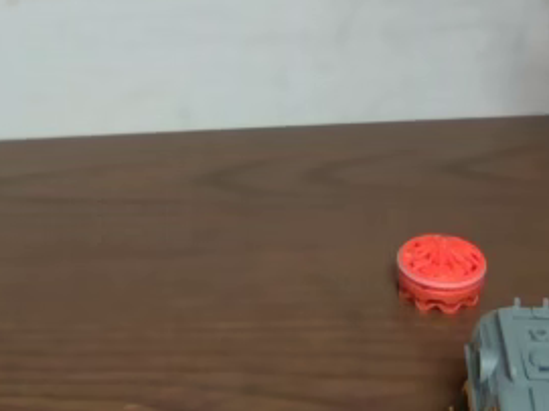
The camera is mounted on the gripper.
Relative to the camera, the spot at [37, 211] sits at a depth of 50.4 cm.
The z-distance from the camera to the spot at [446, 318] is 37.5 cm.
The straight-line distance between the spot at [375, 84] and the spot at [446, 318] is 28.6 cm.
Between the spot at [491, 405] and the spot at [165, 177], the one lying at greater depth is the spot at [165, 177].
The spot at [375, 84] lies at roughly 60.1 cm from the camera.
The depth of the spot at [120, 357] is 36.1 cm.
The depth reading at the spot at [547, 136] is 58.0 cm.
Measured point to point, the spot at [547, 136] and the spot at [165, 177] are 33.7 cm apart.
